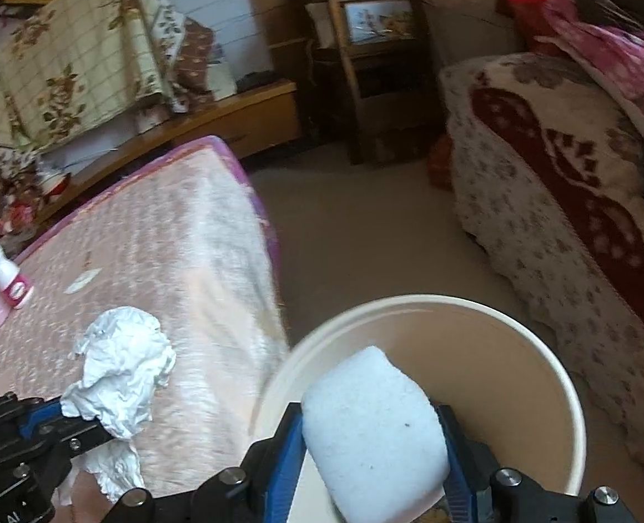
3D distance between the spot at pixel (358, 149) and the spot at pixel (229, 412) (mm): 1298
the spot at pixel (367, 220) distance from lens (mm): 1096
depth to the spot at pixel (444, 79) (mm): 669
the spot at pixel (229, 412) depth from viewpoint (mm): 217
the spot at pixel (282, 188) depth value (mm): 1420
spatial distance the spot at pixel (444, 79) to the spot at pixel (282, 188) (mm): 872
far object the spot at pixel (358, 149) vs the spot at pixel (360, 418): spot at pixel (358, 149)
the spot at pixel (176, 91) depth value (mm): 1312
